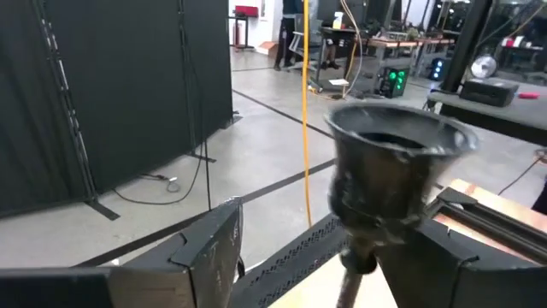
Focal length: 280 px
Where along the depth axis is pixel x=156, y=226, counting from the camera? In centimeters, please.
161.8 cm
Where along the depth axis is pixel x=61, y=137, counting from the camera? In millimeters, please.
1545 mm
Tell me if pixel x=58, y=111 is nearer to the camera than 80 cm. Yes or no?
no
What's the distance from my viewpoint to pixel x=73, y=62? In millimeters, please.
1458 mm
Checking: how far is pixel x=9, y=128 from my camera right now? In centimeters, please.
137.8 cm
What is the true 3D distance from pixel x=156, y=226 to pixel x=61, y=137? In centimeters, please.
72.9 cm
